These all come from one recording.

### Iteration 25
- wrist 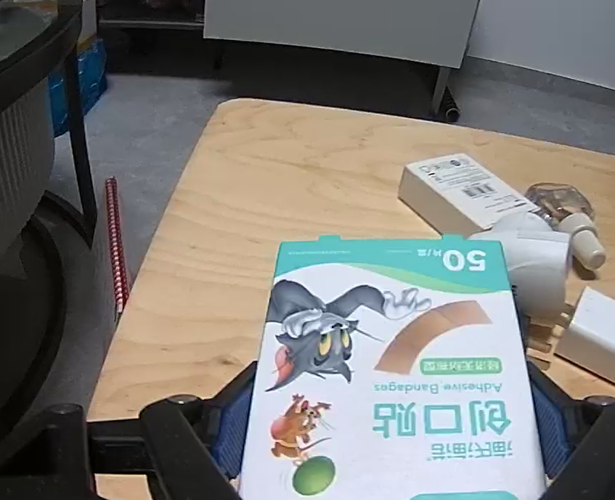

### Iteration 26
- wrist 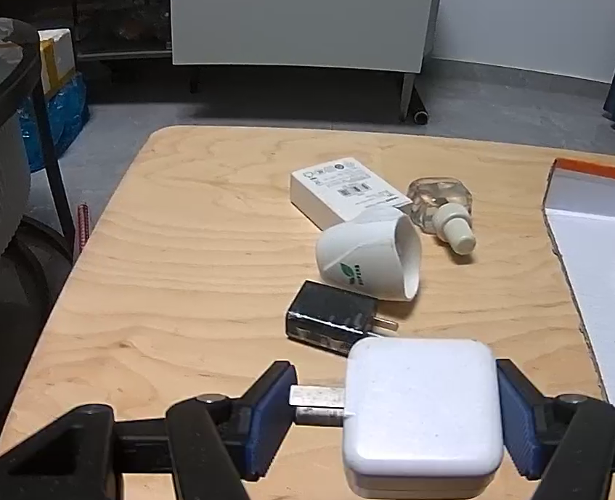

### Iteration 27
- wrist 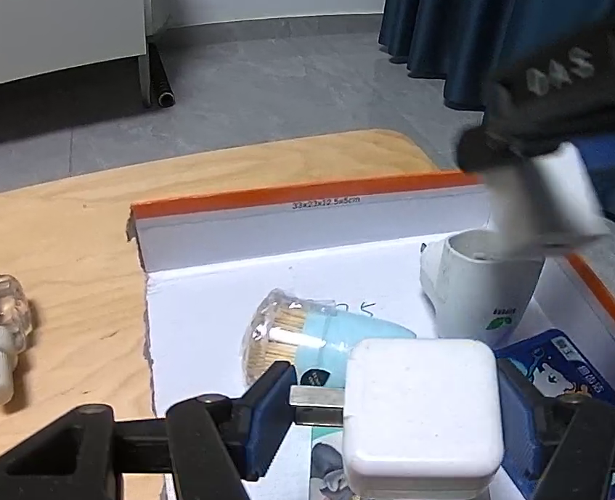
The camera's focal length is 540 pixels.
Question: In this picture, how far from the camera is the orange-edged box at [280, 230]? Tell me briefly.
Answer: Depth: 31.1 centimeters.

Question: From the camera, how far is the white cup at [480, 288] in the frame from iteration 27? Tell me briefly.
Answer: Estimated at 23.9 centimeters.

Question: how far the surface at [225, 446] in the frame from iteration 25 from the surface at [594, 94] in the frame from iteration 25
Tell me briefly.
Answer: I'd say 189.4 centimeters.

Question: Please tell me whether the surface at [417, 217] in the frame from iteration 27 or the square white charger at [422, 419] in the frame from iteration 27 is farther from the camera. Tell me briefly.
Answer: The surface at [417, 217] in the frame from iteration 27 sits farther back.

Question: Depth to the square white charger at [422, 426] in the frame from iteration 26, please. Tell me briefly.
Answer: The square white charger at [422, 426] in the frame from iteration 26 sits about 12.4 centimeters away.

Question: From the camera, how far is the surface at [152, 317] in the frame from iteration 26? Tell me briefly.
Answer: 32.1 centimeters, roughly.

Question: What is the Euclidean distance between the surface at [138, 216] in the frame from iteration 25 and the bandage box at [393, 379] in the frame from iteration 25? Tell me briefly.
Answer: Roughly 88.9 centimeters in a straight line.

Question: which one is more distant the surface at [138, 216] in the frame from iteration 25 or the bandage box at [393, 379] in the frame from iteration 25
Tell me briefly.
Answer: The surface at [138, 216] in the frame from iteration 25 is further away.

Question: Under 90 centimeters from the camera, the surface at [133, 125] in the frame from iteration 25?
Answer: No

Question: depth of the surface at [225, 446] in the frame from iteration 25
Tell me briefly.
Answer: Roughly 11.3 centimeters from the viewpoint.

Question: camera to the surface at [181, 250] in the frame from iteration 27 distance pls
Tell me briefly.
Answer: About 30.4 centimeters from the camera.

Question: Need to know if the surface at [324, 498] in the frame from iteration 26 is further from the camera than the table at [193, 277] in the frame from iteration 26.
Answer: No

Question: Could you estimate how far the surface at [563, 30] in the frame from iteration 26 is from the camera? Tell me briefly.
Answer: Looks like 155.2 centimeters.

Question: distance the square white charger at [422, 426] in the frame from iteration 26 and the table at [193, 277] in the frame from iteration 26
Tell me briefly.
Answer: Close to 24.9 centimeters.

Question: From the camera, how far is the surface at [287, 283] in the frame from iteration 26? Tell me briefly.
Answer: The depth is 34.7 centimeters.

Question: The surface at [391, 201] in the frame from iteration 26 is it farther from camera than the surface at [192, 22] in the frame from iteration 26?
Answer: No

